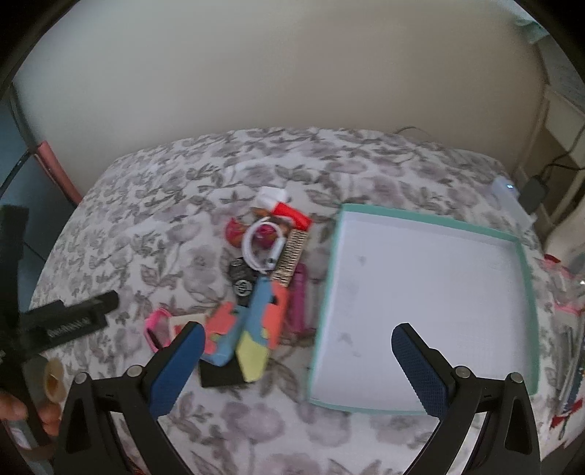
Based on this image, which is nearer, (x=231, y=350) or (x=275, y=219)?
(x=231, y=350)

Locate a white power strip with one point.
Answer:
[512, 197]

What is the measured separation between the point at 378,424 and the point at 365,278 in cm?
16.6

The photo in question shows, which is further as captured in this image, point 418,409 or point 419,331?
point 419,331

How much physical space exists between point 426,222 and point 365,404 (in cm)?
23.4

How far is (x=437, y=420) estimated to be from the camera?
15.6 cm

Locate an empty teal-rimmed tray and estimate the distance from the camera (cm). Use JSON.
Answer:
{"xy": [424, 303], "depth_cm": 22.6}

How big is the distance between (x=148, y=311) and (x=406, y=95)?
63.6 centimetres

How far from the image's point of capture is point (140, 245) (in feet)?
1.090

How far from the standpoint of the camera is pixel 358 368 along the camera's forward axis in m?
0.204

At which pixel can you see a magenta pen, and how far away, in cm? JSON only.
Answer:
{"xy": [300, 296], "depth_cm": 24.2}

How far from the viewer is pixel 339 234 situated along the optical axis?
0.907 feet

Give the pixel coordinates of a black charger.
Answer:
[534,190]

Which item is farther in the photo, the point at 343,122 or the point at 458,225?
the point at 343,122

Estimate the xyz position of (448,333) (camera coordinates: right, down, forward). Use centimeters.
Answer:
(17.2, 8.6, 20.2)

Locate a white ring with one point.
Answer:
[261,243]

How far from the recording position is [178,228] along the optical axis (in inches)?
13.12

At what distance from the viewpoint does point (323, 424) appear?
0.587ft

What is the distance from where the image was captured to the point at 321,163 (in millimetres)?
376

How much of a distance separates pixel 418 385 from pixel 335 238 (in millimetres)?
195

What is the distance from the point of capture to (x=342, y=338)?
22.2cm

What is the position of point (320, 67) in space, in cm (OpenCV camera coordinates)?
(5.1, -41.4, 35.6)
